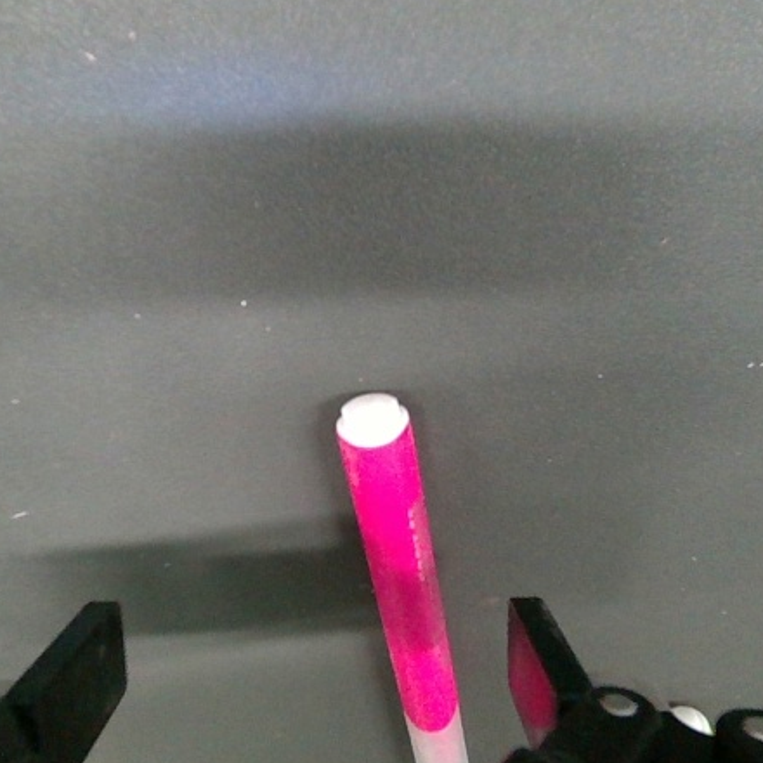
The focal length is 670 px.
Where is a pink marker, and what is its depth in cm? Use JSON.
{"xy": [373, 427], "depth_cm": 13.9}
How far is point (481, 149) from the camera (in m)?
0.126
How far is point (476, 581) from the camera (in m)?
0.174
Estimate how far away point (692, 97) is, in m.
0.125
